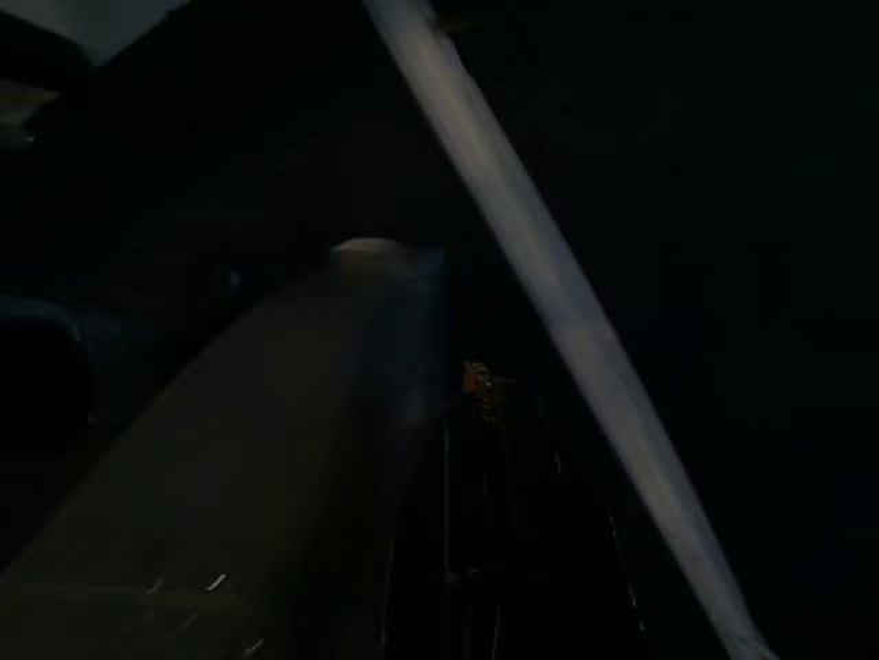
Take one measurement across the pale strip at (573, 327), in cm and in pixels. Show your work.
Actual size ≈ 6.6 cm
Edge pixels: (552, 340), (603, 311)
Size in the image = √((603 - 552)² + (340 - 311)²) = 59 px
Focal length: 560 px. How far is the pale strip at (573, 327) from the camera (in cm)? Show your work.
Depth = focal length × actual size / size in the image = 560 × 6.6 / 59 = 62.6 cm
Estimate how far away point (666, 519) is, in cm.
64.2
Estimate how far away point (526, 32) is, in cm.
57.4
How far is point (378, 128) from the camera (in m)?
0.61
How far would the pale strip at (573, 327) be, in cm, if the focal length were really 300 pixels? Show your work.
Depth = focal length × actual size / size in the image = 300 × 6.6 / 59 = 33.6 cm
